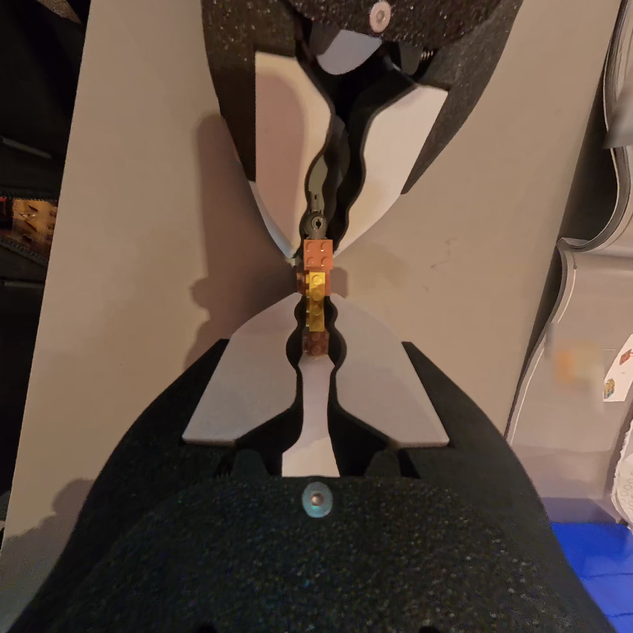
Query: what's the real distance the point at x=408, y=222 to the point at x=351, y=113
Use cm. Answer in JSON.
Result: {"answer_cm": 8.7}
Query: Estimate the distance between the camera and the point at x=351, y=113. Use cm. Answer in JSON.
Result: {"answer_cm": 10.9}
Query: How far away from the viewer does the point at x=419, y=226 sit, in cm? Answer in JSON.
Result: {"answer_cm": 18.1}
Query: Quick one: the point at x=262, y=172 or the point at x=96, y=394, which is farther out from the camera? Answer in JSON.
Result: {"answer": "point at x=96, y=394"}
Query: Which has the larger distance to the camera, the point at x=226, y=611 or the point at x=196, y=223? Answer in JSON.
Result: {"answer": "point at x=196, y=223"}
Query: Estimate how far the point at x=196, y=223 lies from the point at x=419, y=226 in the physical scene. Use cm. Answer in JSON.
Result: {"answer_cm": 14.3}
